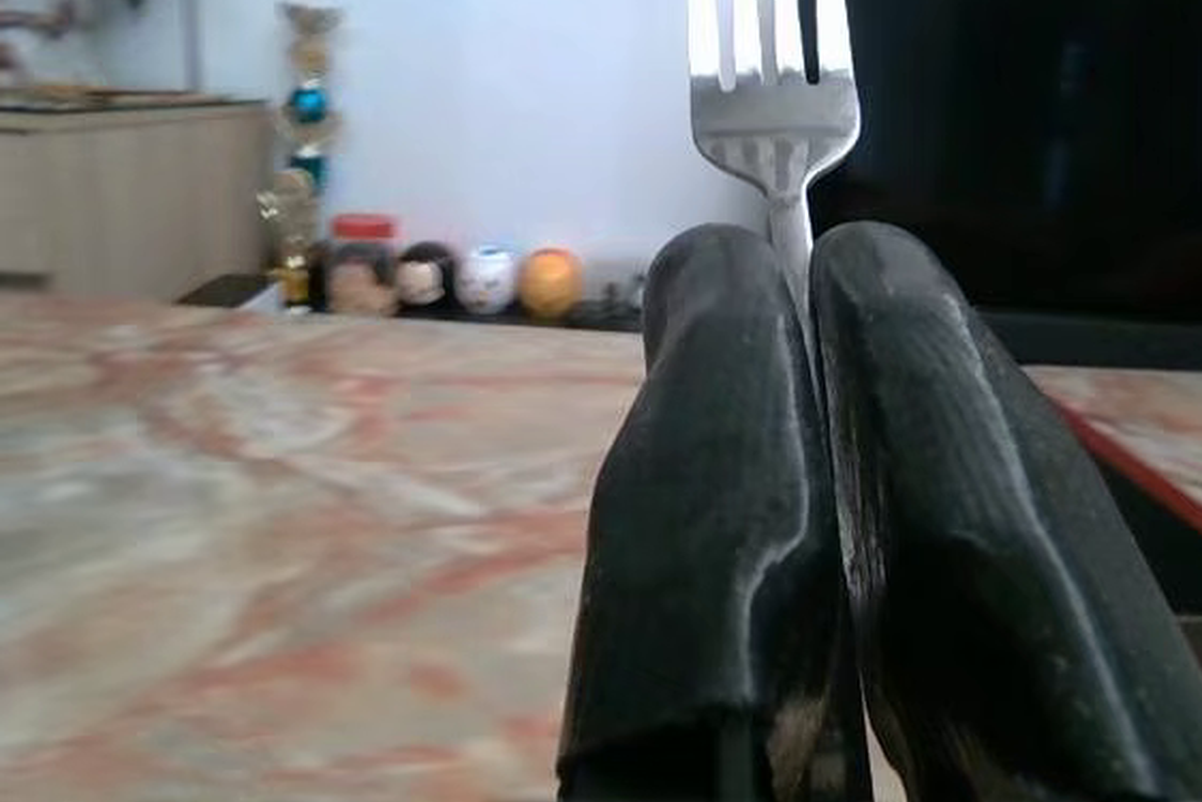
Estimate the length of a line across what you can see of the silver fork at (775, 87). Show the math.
Real size ≈ 2.4 cm
Endpoints: (692, 91), (855, 85)
Size in pixels = √((855 − 692)² + (91 − 85)²) = 163 px
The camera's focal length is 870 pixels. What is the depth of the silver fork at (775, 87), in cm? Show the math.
Distance = focal length × real size ÷ size in pixels = 870 × 2.4 ÷ 163 = 12.8 cm
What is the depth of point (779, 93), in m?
0.124
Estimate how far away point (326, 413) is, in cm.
60.3
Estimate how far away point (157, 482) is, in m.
0.488
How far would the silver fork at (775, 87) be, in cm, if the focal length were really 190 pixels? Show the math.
Distance = focal length × real size ÷ size in pixels = 190 × 2.4 ÷ 163 = 2.8 cm
